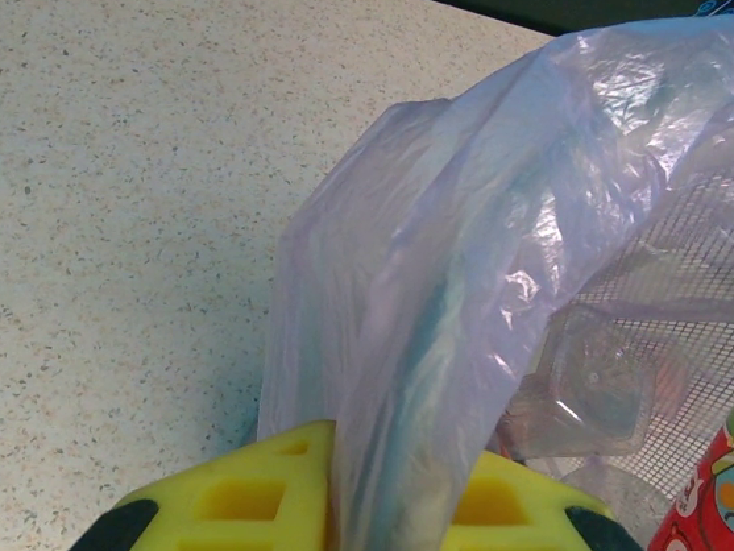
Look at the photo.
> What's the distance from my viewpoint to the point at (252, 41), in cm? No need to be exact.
41cm
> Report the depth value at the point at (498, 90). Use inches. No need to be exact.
3in
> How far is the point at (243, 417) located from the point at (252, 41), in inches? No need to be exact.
11in
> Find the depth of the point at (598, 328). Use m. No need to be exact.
0.19m
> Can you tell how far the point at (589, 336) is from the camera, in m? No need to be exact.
0.19m
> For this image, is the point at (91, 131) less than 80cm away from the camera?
yep
